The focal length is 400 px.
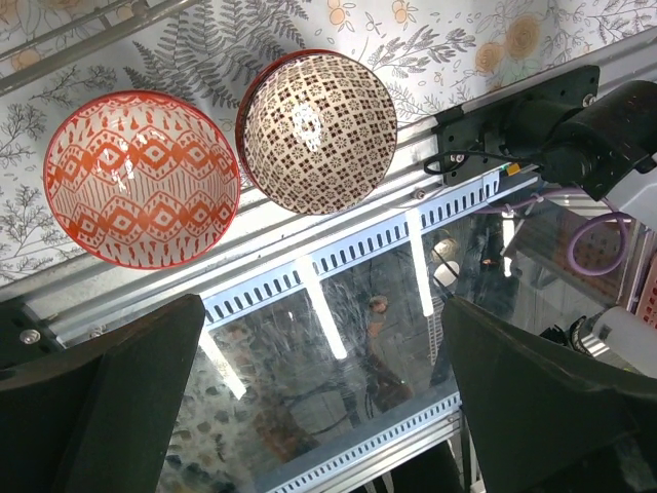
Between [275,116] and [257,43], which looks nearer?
[275,116]

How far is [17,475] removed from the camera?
6.5 centimetres

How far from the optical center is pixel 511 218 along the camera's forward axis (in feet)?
1.657

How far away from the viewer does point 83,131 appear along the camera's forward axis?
25.2 cm

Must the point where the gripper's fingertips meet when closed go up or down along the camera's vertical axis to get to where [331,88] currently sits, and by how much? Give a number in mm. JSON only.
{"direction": "up", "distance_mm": 130}

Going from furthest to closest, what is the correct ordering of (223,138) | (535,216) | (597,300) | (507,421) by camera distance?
1. (597,300)
2. (535,216)
3. (223,138)
4. (507,421)

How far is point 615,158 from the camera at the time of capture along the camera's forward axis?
30.0 cm

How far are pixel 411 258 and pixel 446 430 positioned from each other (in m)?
0.402

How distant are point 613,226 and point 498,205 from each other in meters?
0.239

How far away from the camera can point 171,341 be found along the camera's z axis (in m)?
0.122

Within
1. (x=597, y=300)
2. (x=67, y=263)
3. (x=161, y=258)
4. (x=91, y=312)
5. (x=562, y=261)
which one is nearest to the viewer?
(x=161, y=258)

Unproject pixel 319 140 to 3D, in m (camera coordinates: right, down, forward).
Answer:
(-0.007, -0.081, 0.286)

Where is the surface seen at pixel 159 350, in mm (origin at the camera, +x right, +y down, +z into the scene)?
(-49, 28, 114)

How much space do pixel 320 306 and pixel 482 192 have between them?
231mm

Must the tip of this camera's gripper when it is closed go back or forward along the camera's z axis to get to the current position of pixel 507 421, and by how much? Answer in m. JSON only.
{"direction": "back", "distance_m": 0.051}

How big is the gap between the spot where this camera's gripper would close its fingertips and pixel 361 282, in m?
0.321

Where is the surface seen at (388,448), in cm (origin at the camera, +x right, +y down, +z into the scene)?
(9.8, 32.9, 66.7)

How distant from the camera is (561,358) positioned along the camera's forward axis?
0.087 meters

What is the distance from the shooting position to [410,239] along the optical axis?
0.461 m

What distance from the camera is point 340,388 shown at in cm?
54.5

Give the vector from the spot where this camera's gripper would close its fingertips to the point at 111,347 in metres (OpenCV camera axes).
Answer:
(-0.048, 0.004, -0.055)

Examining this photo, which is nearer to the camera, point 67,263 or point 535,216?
point 67,263

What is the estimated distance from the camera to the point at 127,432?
9.6cm

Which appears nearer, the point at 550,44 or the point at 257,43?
the point at 257,43

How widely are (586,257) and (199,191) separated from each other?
1.895 ft

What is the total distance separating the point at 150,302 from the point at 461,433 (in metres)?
0.609

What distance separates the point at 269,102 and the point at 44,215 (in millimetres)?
206
